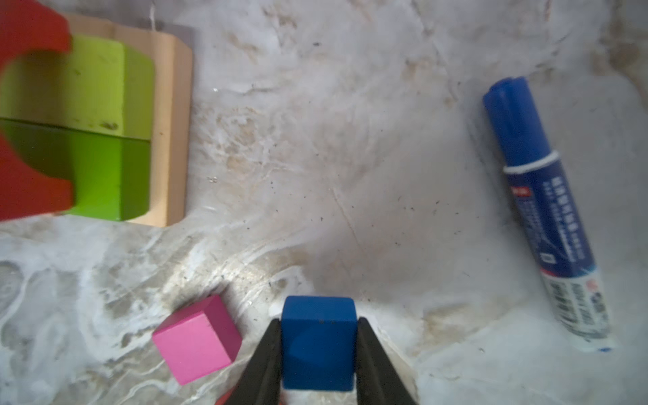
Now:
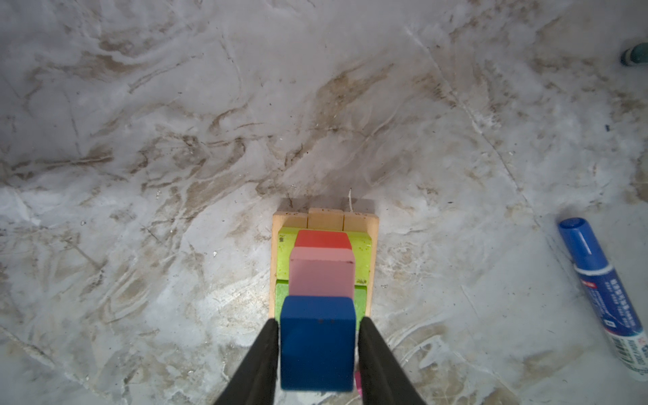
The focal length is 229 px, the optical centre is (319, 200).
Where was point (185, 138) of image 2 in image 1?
out of view
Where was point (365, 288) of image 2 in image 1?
[118, 140]
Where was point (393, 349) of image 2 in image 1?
[228, 283]
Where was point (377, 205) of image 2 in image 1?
[198, 38]
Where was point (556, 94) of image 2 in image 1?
out of view
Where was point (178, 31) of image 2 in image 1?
out of view
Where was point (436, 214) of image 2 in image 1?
[294, 63]
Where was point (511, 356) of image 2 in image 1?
[405, 308]
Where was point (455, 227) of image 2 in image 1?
[323, 88]
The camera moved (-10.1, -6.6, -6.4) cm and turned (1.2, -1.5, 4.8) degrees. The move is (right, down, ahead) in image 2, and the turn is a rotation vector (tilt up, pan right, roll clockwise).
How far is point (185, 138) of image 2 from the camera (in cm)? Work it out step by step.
Same point in image 1: out of view, so can't triangulate
Estimated depth: about 16.6 cm
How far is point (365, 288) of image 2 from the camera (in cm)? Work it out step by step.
Same point in image 1: (118, 140)
Lens distortion: small
Corrected for the turn = (118, 140) rotated by (-1.2, 1.5, -4.8) degrees = (125, 163)
Shift in x = 125 - 365 = -240 px
Pixels from centre = 125 - 319 = -194 px
Depth = (focal length * move right - pixels from centre * move ahead) / shift = (229 * (-10.1) - (-194) * (-6.4)) / (-240) = (-2312.9 - 1241.6) / (-240) = -3554.5 / (-240) = 14.8 cm
